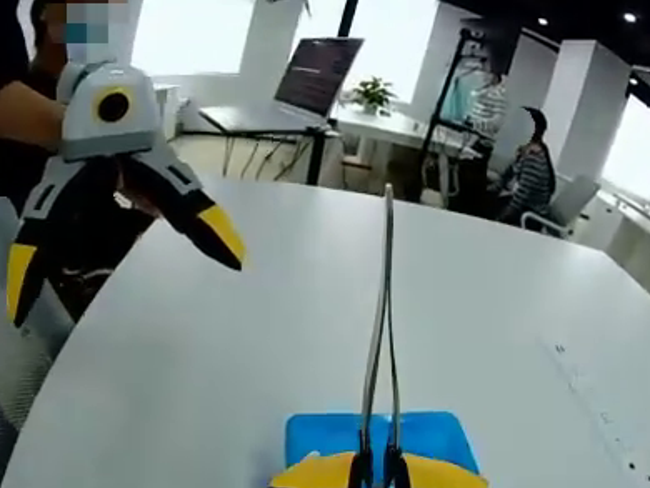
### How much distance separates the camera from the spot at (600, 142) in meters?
3.21 metres

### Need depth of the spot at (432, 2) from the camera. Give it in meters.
3.57 metres

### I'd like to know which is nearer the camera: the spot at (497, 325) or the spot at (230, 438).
The spot at (230, 438)

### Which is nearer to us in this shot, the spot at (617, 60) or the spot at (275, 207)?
The spot at (275, 207)

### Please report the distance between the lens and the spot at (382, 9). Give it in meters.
3.63 metres

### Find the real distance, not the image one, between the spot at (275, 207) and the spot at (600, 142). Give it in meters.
4.43 metres

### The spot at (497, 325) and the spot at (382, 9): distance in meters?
4.45 metres

